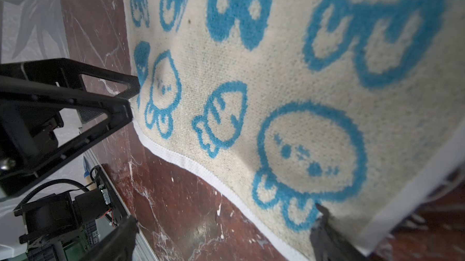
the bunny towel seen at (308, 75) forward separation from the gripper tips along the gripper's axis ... 0.8 inches
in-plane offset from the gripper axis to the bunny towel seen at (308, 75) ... Right 1.6 inches and up 2.8 inches
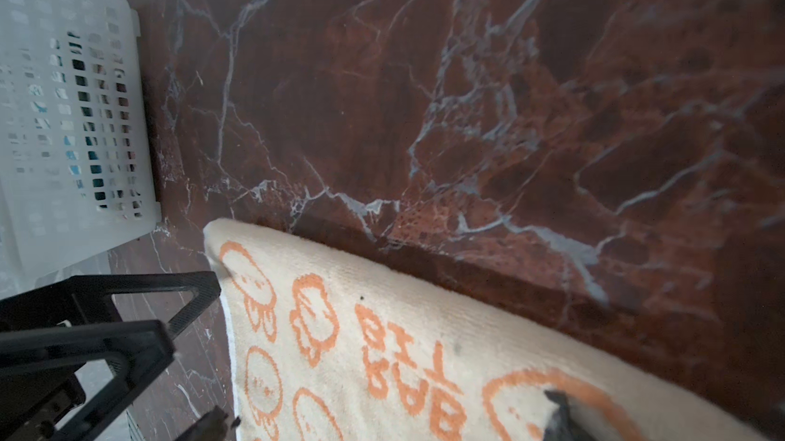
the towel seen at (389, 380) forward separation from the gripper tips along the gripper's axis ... 1.6 inches
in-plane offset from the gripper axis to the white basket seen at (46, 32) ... Left 9.1 inches and up 4.4 inches
